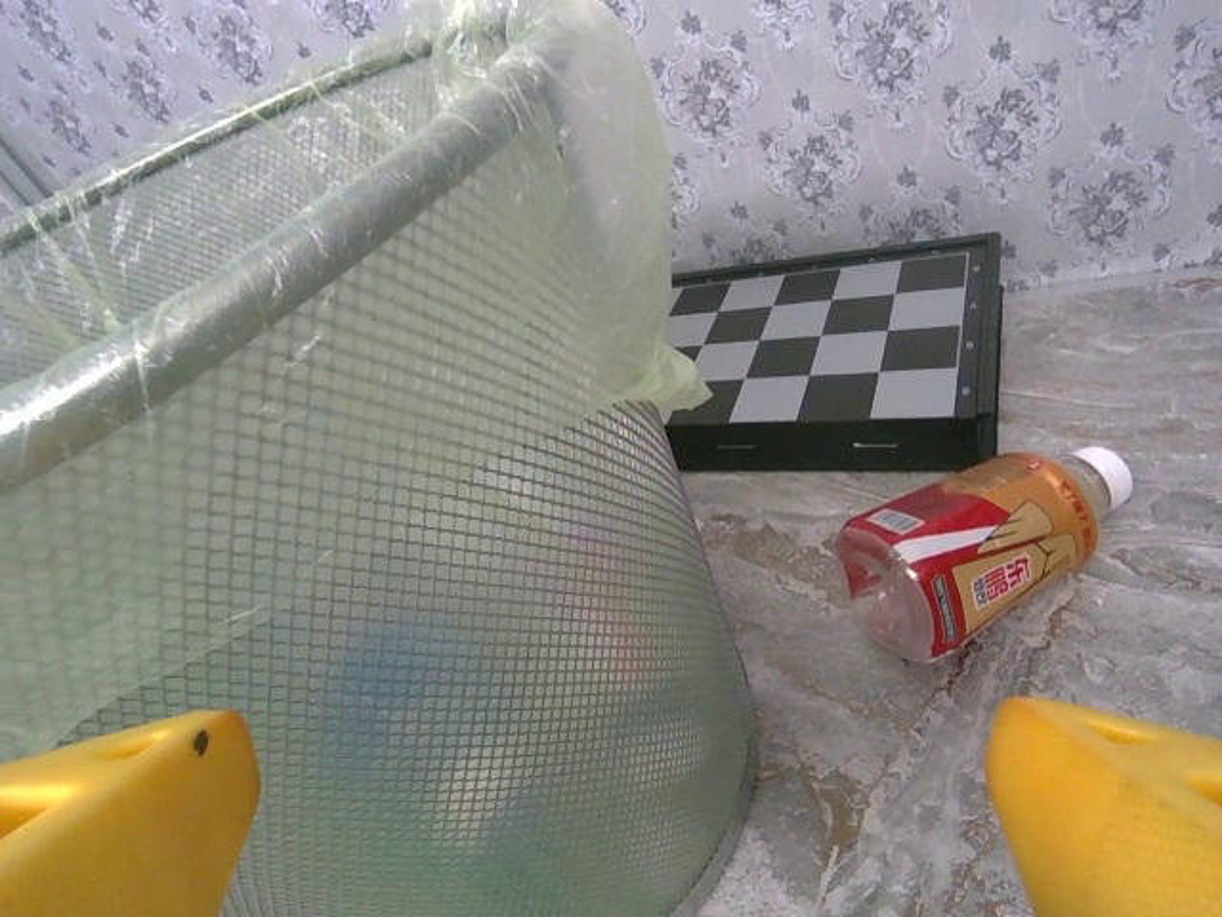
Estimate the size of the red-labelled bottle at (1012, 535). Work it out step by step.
True size ~ 13.4 cm
Edges: (856, 604), (1131, 484)
Apparent size = sqrt((1131 - 856)**2 + (604 - 484)**2) = 300 px
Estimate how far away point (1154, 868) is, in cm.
6.6
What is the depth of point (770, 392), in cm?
44.1
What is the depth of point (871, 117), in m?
0.47
